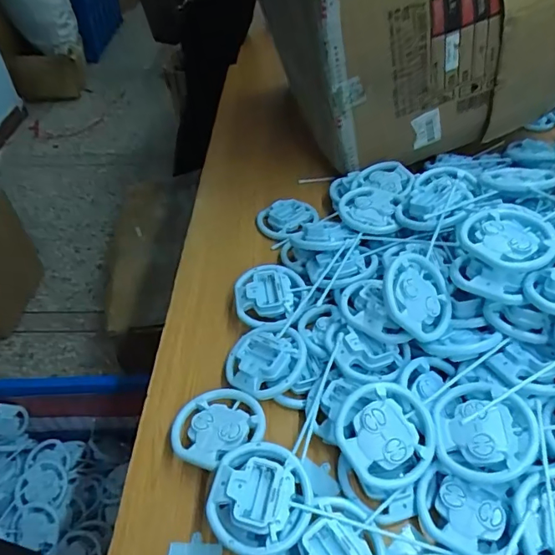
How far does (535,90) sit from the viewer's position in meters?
0.911

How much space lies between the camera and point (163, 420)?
58.5cm

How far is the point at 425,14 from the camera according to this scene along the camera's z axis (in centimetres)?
75.8

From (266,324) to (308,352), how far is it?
73mm

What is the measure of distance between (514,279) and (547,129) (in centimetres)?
84.2

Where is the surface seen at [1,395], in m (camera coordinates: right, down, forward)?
(-0.598, 0.256, 1.046)

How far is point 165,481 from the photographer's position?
53.5 centimetres

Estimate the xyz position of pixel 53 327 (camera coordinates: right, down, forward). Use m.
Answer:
(-0.815, 0.181, 1.755)

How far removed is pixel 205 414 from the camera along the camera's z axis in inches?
22.21

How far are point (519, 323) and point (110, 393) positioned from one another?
32.04 inches

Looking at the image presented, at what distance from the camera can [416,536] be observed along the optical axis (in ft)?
1.624

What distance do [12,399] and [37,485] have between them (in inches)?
7.41

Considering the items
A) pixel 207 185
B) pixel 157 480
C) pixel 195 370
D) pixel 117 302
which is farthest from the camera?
pixel 117 302

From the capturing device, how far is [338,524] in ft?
1.534

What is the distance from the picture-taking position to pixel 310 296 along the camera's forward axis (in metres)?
0.673

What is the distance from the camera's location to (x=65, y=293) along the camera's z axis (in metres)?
1.909

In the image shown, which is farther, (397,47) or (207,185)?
(207,185)

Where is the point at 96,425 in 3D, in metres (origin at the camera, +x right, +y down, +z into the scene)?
(-0.424, 0.346, 1.131)

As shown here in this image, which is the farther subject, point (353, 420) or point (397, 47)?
point (397, 47)

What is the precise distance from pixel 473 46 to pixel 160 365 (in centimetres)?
72.3

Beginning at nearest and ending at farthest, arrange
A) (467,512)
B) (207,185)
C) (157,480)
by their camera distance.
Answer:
(467,512)
(157,480)
(207,185)

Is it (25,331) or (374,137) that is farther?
(25,331)

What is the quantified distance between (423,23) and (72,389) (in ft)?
3.174
